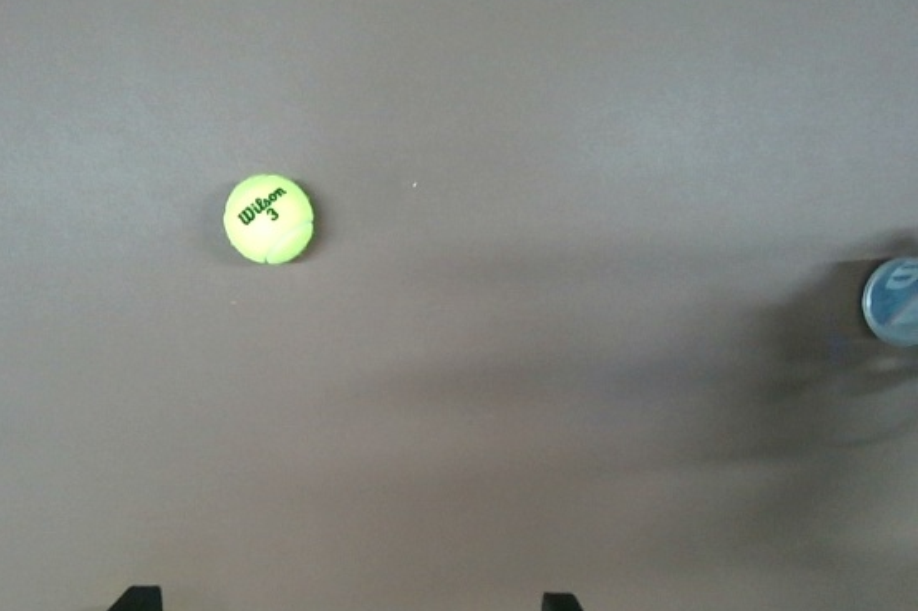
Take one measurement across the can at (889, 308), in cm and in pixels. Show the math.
Actual size: about 7.6 cm
Edges: (889, 260), (889, 343)
Size in pixels = 343 - 260 = 83 px
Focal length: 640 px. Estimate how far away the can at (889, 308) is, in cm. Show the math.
Distance = focal length * actual size / size in pixels = 640 * 7.6 / 83 = 58.6 cm
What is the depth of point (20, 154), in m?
0.505
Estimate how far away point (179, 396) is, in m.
0.566
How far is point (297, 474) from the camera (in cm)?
59.4
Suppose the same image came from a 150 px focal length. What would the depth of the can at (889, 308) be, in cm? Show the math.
Distance = focal length * actual size / size in pixels = 150 * 7.6 / 83 = 13.7 cm
